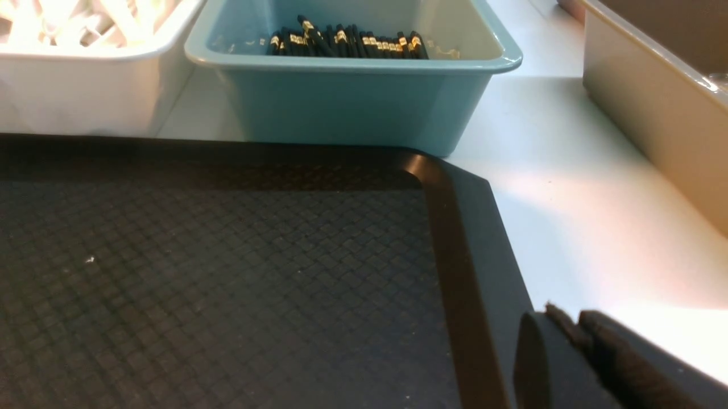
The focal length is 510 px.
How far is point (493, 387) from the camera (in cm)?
24.4
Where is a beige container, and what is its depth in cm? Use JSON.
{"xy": [656, 51], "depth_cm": 38.7}
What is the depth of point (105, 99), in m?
0.366
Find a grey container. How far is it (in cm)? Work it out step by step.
Pixel: (339, 101)
Edges: (219, 78), (490, 78)
Size in the image = 490 - 219 = 271 px
Real size ~ 18.9 cm
Depth = focal length * real size / size in the image = 510 * 18.9 / 271 = 35.6 cm
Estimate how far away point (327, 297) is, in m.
0.292
